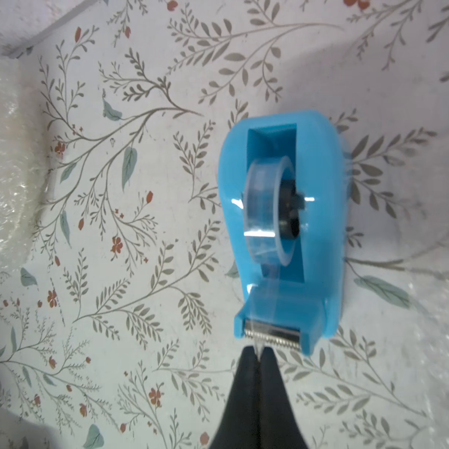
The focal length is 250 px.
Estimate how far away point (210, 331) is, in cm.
17.0
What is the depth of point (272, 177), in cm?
9.7
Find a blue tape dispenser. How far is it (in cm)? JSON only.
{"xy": [281, 164], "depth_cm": 9.9}
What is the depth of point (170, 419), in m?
0.188
